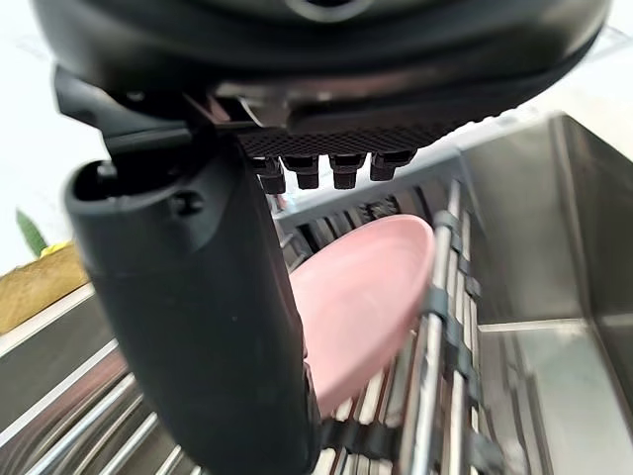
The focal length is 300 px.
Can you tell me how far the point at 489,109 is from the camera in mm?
55

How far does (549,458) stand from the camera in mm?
224

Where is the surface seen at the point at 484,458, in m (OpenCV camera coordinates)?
(0.065, 0.086, 0.119)

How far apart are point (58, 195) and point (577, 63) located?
1.026 metres

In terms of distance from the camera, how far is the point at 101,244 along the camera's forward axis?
49 mm

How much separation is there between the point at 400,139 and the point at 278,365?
0.059 meters

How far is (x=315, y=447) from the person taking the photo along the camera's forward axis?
8.2 cm

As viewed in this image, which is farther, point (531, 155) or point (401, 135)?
point (531, 155)

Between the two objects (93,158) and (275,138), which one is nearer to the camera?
(275,138)

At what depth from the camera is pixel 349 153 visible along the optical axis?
0.258 ft

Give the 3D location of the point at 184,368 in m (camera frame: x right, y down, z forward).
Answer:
(-0.026, 0.024, 0.058)

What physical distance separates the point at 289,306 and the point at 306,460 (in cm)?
4.3

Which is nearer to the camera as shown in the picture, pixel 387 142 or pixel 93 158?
pixel 387 142

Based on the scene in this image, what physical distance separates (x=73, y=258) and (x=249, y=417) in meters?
0.947

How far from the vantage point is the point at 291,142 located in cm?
7.0

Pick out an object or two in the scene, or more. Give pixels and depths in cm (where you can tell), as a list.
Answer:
- rack bars (435, 346): 12.5 cm
- plate (371, 287)

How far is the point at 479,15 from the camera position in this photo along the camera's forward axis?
1.65 inches

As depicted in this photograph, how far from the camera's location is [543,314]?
0.309 metres
